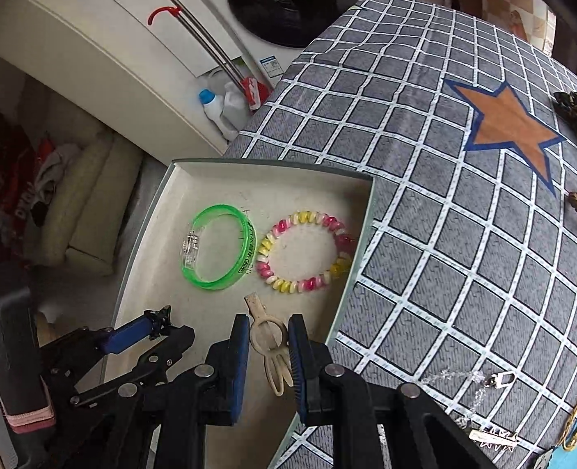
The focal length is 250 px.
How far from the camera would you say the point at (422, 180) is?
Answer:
18.4 cm from the camera.
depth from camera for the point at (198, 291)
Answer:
Depth: 21.9 cm.
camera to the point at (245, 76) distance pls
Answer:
96.3 cm or so.
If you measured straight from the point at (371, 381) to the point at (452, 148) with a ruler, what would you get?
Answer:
Best guess: 20.2 cm.
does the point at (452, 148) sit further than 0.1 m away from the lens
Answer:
Yes.
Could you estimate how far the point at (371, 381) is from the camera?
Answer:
It's 14.9 cm away.
